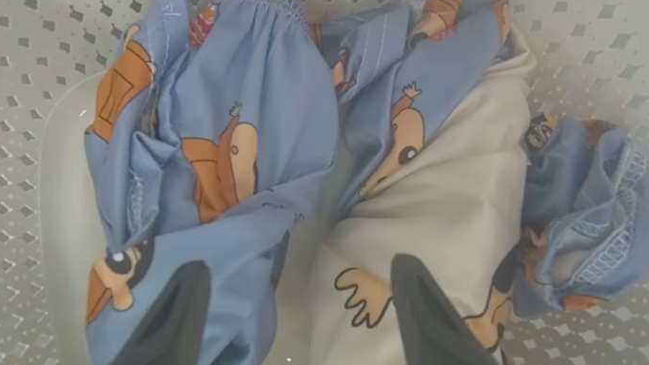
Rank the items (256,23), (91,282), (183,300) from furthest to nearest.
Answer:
(256,23), (91,282), (183,300)

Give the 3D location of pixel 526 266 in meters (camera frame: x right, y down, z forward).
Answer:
(0.074, 0.031, 0.169)

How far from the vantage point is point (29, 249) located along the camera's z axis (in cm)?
19.3

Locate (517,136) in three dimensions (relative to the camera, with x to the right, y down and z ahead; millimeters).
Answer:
(74, -17, 181)

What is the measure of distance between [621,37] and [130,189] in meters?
0.20

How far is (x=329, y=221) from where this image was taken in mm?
223

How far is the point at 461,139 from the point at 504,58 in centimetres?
4.5

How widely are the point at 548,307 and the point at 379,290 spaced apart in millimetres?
61

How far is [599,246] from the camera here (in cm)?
15.7

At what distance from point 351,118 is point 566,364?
0.14 metres

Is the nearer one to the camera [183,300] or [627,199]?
[183,300]

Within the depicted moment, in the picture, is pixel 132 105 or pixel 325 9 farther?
pixel 325 9

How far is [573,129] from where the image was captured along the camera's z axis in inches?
7.18

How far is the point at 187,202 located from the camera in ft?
0.56

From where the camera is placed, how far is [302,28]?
0.637ft

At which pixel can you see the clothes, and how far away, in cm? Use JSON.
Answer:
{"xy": [239, 141], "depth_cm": 18.3}

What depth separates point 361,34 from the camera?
0.20 meters

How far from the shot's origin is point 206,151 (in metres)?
0.18
